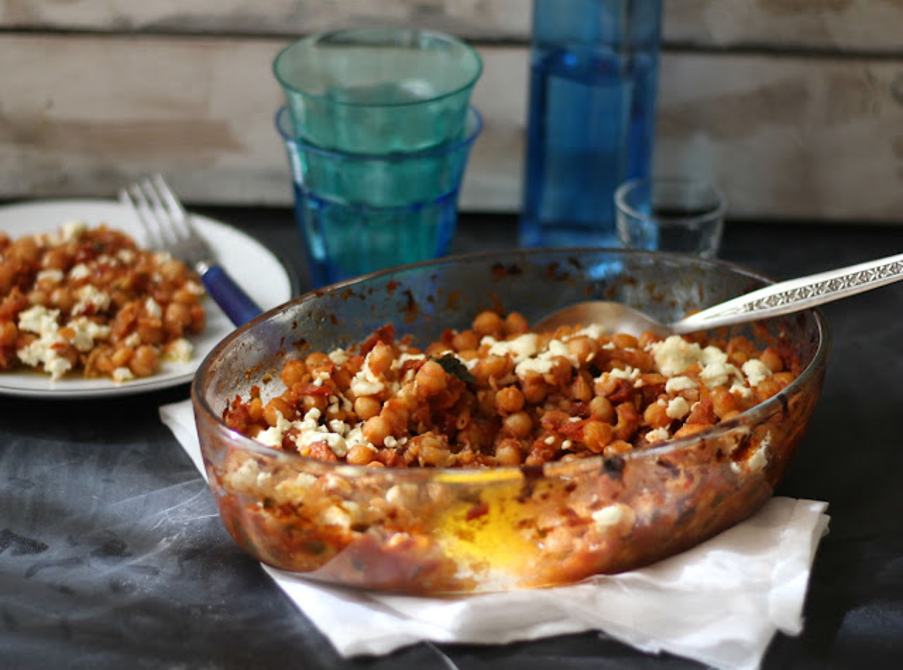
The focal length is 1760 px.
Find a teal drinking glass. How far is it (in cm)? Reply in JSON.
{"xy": [378, 89], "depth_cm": 89.5}
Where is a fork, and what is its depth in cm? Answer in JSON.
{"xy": [185, 243], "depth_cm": 90.1}
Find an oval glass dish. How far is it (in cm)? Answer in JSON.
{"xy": [497, 498], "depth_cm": 63.7}
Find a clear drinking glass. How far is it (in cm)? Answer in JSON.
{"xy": [670, 216], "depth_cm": 94.6}
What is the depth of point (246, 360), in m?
0.722
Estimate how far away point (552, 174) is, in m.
0.916
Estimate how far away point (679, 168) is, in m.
0.979
